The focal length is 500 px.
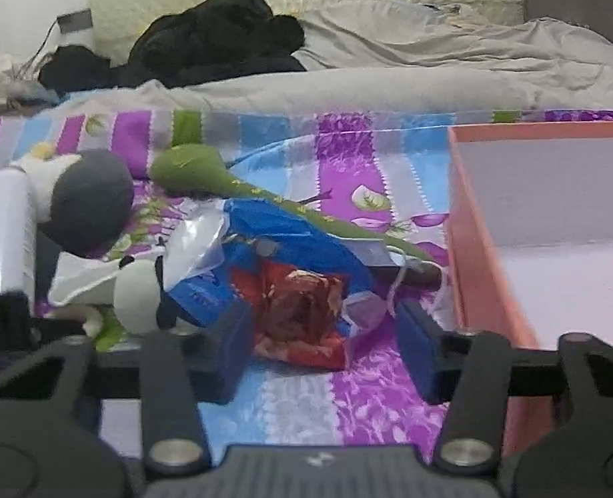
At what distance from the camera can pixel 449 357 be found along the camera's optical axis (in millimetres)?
103

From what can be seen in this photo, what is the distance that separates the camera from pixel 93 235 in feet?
1.63

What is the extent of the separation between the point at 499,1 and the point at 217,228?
1976mm

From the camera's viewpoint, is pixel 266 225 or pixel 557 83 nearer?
pixel 266 225

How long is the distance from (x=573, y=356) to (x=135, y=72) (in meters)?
1.15

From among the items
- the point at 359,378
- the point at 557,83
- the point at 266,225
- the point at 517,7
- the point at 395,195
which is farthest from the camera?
the point at 517,7

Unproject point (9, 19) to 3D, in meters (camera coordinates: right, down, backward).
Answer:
(-1.401, -1.019, -1.817)

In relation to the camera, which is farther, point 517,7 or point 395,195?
point 517,7

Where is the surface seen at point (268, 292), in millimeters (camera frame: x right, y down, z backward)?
(-24, 28, -314)

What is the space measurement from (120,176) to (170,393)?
48.7 cm

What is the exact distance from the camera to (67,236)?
474 mm

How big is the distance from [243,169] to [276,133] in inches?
3.48

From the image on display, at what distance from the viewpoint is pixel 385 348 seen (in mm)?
340

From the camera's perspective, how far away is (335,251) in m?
0.33

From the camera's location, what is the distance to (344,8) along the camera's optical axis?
1.13 meters

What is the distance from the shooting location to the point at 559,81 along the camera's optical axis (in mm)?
781

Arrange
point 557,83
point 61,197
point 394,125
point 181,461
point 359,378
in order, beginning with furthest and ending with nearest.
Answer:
1. point 557,83
2. point 394,125
3. point 61,197
4. point 359,378
5. point 181,461

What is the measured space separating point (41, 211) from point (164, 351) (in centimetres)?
42.9

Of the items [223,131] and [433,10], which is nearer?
[223,131]

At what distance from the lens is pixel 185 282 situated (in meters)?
0.29

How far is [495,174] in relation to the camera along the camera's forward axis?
392 mm

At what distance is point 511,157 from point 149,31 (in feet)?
3.85

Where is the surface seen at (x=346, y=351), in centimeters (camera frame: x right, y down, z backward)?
(2.6, 6.7, -32.0)
